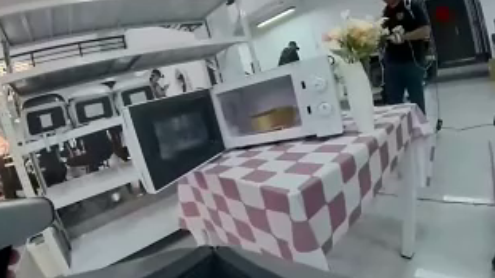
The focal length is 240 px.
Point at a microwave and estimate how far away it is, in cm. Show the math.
Position in the image: (172, 135)
Opposite edges: (131, 152), (336, 98)
Size in the image = sqrt((336 - 131)^2 + (152 - 98)^2) = 212 px
True size ≈ 59.0 cm
Distance = focal length * true size / size in the image = 240 * 59.0 / 212 = 66.8 cm
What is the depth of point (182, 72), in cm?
478.1
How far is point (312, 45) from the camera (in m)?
4.638
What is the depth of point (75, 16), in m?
1.507
